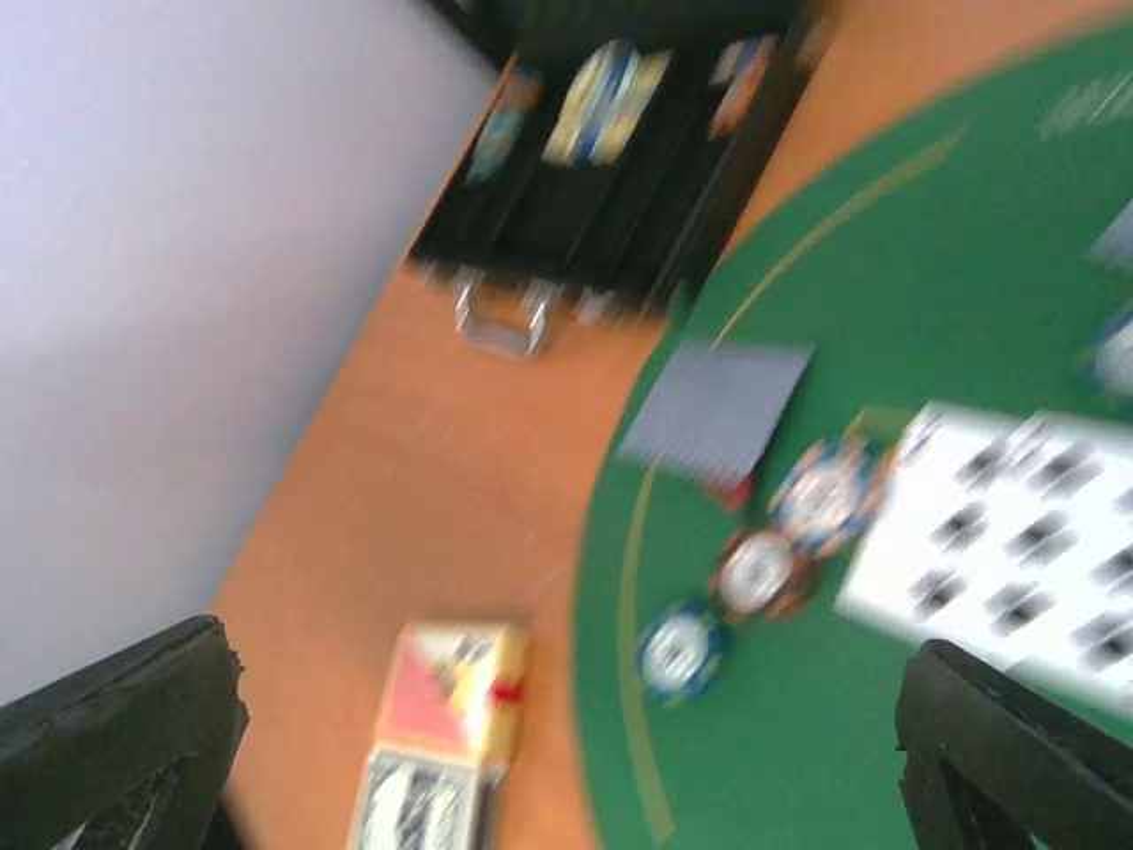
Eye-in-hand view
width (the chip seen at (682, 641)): 0.045 m
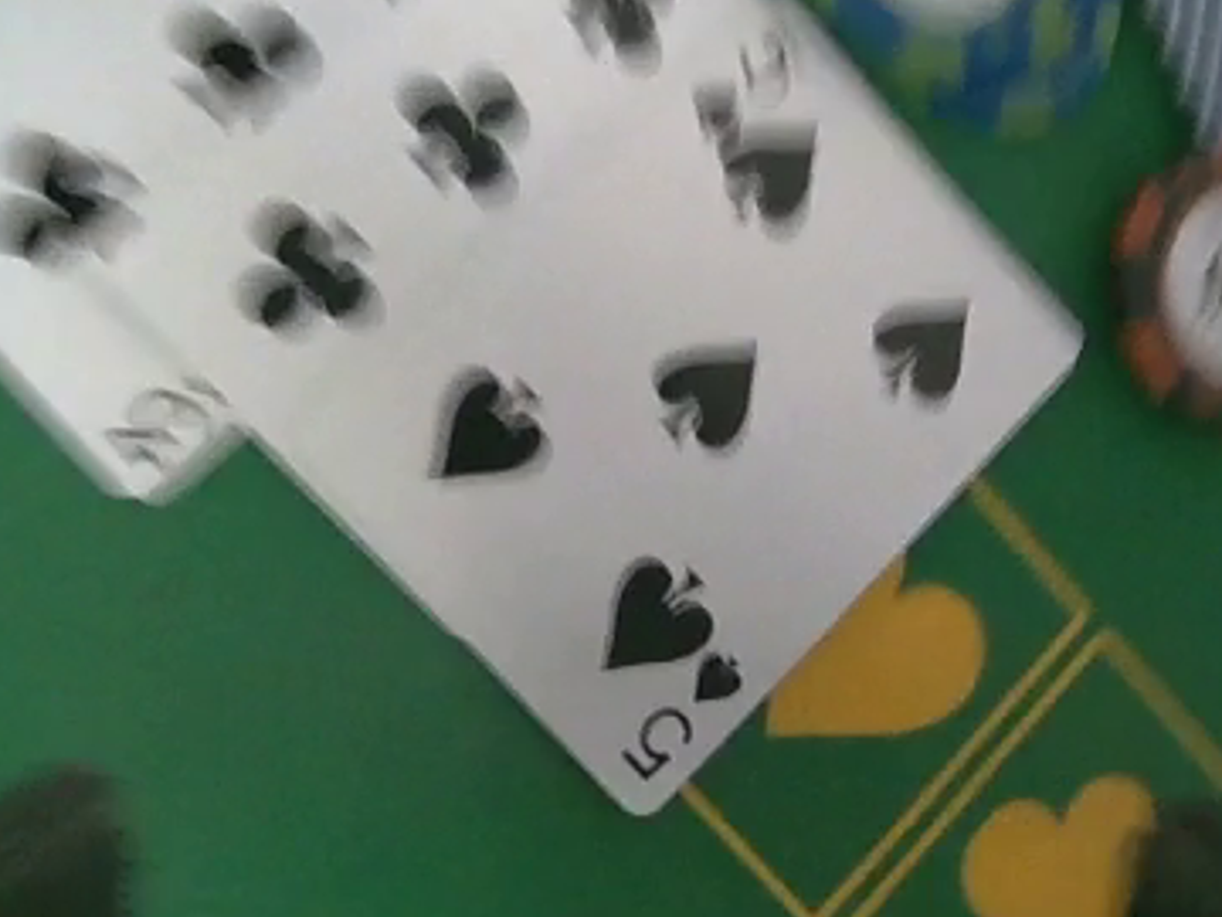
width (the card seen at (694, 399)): 0.085 m
